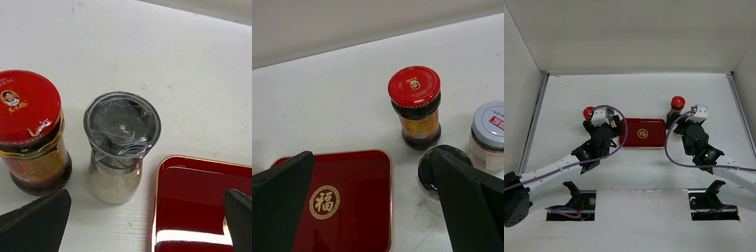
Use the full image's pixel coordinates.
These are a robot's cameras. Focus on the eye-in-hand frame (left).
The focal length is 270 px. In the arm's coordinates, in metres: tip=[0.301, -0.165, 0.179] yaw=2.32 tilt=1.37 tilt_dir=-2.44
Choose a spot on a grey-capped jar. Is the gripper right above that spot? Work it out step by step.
Grey-capped jar: at (120, 145)
Going straight down, the gripper lands at: (115, 249)
Gap right in the image ≈ -0.013 m
Gap up in the image ≈ 0.053 m
Image right, in the arm's axes = (cos(yaw), sin(yaw)) = (cos(2.32), sin(2.32)) = (-0.681, 0.732)
Image up, in the arm's axes = (-sin(yaw), cos(yaw)) = (-0.732, -0.681)
Move = gap right × image right + gap up × image up = -0.013 × (-0.681, 0.732) + 0.053 × (-0.732, -0.681) = (-0.030, -0.046) m
New position = tip + move = (0.301, -0.165) + (-0.030, -0.046) = (0.271, -0.211) m
Distance to move = √((-0.030)² + (-0.046)²) = 0.055 m
Lined up (within 0.02 m)? 0.055 ≥ 0.02, so no
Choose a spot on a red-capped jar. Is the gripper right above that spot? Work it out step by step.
Red-capped jar: at (17, 129)
Going straight down, the gripper lands at: (115, 249)
Gap right in the image ≈ -0.088 m
Gap up in the image ≈ 0.054 m
Image right, in the arm's axes = (cos(yaw), sin(yaw)) = (cos(2.32), sin(2.32)) = (-0.681, 0.732)
Image up, in the arm's axes = (-sin(yaw), cos(yaw)) = (-0.732, -0.681)
Move = gap right × image right + gap up × image up = -0.088 × (-0.681, 0.732) + 0.054 × (-0.732, -0.681) = (0.020, -0.101) m
New position = tip + move = (0.301, -0.165) + (0.020, -0.101) = (0.321, -0.266) m
Distance to move = √(0.020² + (-0.101)²) = 0.103 m
Lined up (within 0.02 m)? 0.103 ≥ 0.02, so no
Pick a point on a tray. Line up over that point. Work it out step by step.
Tray: at (200, 196)
Going straight down, the gripper lands at: (115, 249)
Gap right in the image ≈ 0.103 m
Gap up in the image ≈ 0.068 m
Image right, in the arm's axes = (cos(yaw), sin(yaw)) = (cos(2.32), sin(2.32)) = (-0.681, 0.732)
Image up, in the arm's axes = (-sin(yaw), cos(yaw)) = (-0.732, -0.681)
Move = gap right × image right + gap up × image up = 0.103 × (-0.681, 0.732) + 0.068 × (-0.732, -0.681) = (-0.120, 0.029) m
New position = tip + move = (0.301, -0.165) + (-0.120, 0.029) = (0.181, -0.136) m
Distance to move = √((-0.120)² + 0.029²) = 0.123 m
Lined up already (within 0.02 m)? 0.123 ≥ 0.02, so no
